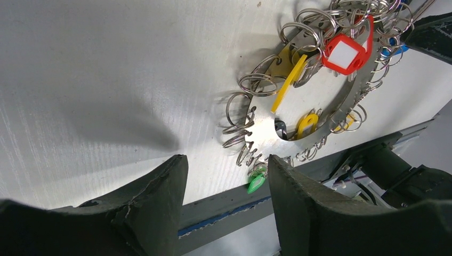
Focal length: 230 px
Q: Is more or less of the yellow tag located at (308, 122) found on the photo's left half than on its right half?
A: less
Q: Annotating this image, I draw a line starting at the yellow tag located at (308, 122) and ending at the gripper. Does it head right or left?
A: left
